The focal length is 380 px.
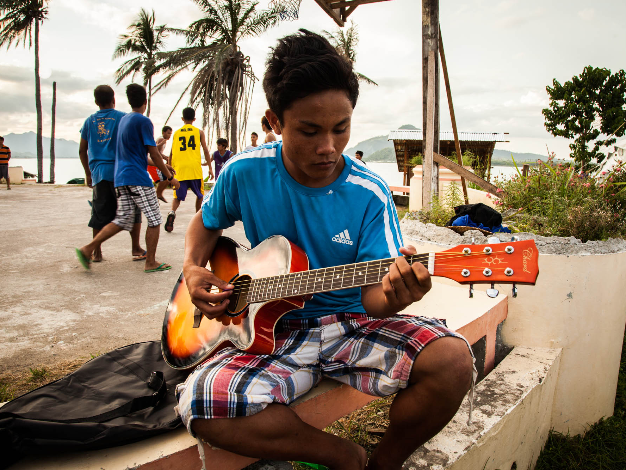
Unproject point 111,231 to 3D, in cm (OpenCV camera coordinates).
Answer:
(-217, -4, 416)

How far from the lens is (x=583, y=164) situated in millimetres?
4121

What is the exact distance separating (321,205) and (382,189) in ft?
0.90

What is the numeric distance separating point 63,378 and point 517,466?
7.38ft

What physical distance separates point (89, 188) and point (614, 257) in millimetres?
15306

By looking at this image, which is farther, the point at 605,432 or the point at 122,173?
the point at 122,173

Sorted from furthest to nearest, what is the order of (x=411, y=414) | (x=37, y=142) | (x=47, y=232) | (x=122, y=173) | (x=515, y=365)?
(x=37, y=142) > (x=47, y=232) > (x=122, y=173) > (x=515, y=365) > (x=411, y=414)

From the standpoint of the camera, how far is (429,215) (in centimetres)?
375

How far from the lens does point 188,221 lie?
288 inches

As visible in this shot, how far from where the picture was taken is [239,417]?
1.19 meters

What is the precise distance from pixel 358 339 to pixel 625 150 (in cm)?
1201

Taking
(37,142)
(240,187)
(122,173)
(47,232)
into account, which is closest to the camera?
(240,187)

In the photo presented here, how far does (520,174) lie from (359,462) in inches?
155

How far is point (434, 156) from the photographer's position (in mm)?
4335

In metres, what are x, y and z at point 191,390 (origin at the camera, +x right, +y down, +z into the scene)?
(-0.39, 0.50, 1.23)

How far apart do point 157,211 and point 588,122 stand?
19784 mm

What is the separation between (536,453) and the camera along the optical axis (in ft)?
7.35

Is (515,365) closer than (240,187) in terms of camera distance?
No

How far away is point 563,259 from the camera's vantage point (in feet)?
7.29

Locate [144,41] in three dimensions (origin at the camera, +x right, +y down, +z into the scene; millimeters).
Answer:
(-10066, -11586, 22967)

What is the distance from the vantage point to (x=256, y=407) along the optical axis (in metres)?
1.20

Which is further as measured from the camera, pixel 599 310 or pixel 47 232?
pixel 47 232

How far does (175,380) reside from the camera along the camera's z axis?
5.40 feet
